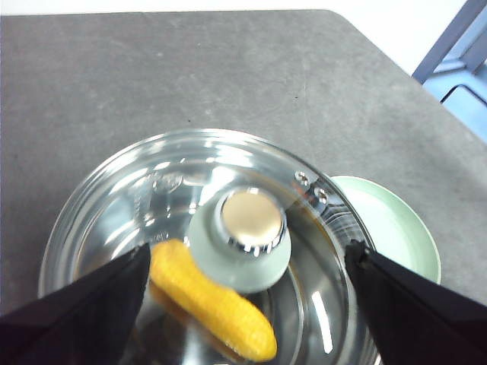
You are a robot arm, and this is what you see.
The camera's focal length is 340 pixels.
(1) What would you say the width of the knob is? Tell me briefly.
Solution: Edge to edge, the knob spans 4.5 cm.
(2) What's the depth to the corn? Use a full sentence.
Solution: The corn has a depth from the camera of 28.0 cm.
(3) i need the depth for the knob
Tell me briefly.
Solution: The knob sits 20.5 cm from the camera.
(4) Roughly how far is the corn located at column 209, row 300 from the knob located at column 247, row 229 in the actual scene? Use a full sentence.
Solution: Measured in 3D, the distance from the corn to the knob is 10.6 cm.
